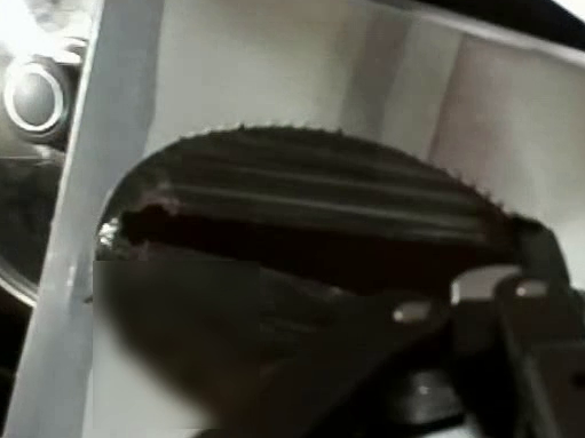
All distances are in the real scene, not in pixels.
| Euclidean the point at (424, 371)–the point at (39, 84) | 36.0 cm. |
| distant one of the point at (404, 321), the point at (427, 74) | The point at (427, 74). |
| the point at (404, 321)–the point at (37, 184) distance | 47.1 cm. |
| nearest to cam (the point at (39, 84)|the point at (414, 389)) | The point at (414, 389). |
